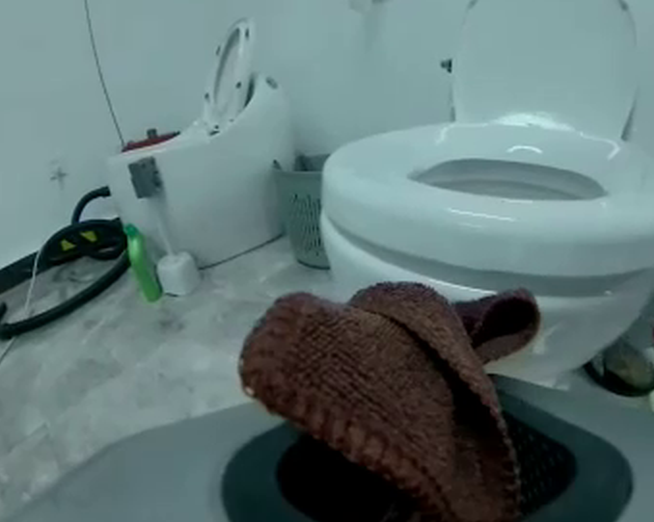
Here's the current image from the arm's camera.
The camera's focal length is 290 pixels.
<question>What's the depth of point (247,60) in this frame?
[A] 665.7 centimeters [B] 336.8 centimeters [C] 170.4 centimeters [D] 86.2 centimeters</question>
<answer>[D] 86.2 centimeters</answer>
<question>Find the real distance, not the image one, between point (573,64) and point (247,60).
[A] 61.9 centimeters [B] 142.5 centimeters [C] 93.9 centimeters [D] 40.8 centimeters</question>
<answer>[C] 93.9 centimeters</answer>
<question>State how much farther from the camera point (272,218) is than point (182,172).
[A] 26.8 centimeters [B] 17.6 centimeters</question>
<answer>[A] 26.8 centimeters</answer>
